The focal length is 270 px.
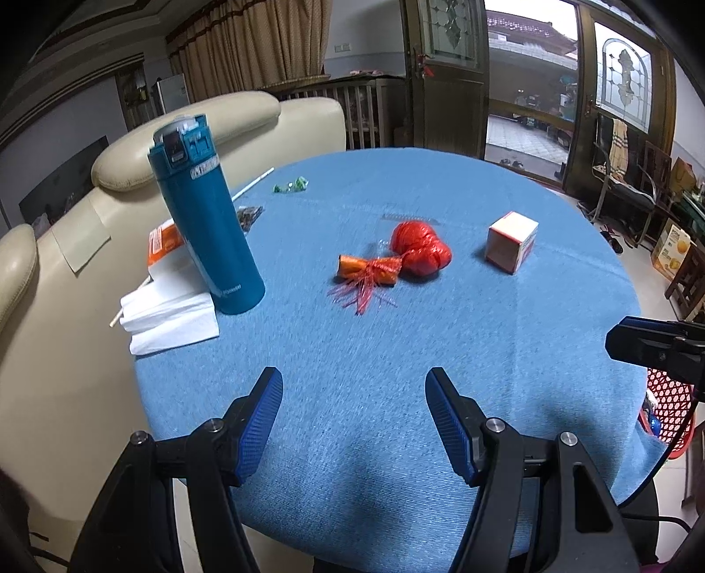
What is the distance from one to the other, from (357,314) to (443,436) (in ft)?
0.64

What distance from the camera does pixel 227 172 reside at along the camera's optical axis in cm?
56.0

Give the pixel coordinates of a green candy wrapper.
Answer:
[291, 185]

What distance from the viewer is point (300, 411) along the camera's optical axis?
0.693 ft

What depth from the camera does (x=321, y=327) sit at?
10.73 inches

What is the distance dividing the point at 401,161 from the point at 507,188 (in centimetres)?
27.1

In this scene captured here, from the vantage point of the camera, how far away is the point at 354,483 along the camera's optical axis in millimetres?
167

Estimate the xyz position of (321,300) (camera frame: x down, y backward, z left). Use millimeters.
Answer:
(-2, -298, 34)

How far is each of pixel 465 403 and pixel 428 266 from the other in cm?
21.5

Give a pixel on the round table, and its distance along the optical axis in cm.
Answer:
[441,353], 23.8 cm

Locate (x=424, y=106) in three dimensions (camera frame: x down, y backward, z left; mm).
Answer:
(-1369, -1479, -509)

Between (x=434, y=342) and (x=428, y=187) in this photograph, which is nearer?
(x=434, y=342)

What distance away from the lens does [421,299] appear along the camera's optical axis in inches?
11.28

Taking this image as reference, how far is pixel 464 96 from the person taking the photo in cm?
154.4

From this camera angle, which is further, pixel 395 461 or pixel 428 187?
pixel 428 187

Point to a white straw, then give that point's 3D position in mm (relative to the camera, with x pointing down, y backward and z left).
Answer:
[254,183], at (-294, -591, 242)

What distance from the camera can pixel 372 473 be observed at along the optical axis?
172 mm

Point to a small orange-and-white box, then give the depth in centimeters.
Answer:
(511, 247), 28.2 centimeters

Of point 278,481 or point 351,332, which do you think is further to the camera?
point 351,332

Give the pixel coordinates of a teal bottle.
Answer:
(207, 221)

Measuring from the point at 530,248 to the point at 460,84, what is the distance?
6.701 feet

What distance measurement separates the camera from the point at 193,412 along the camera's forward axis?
0.694ft

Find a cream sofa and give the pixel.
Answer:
(66, 247)
